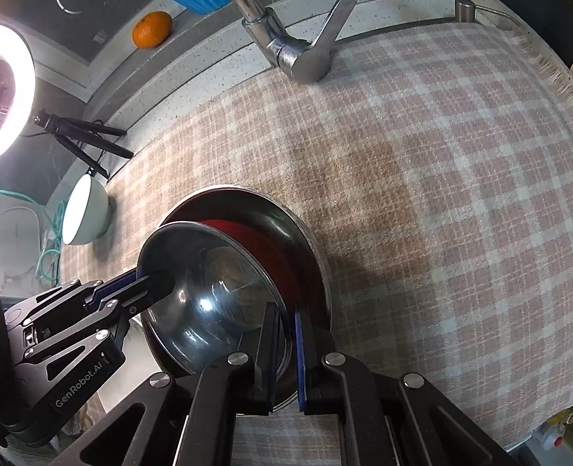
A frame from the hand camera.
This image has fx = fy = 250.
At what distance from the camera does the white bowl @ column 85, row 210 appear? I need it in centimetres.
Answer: The distance between the lens and the white bowl @ column 85, row 210 is 25.8cm.
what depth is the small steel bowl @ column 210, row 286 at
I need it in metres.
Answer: The small steel bowl @ column 210, row 286 appears at a camera distance of 0.164m.
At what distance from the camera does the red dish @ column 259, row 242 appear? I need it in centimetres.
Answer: The red dish @ column 259, row 242 sits 12.1cm from the camera.
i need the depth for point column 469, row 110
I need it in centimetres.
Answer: The camera is separated from point column 469, row 110 by 16.2cm.
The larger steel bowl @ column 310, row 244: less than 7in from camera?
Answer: yes
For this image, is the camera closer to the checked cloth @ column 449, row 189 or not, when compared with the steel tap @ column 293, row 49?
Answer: yes
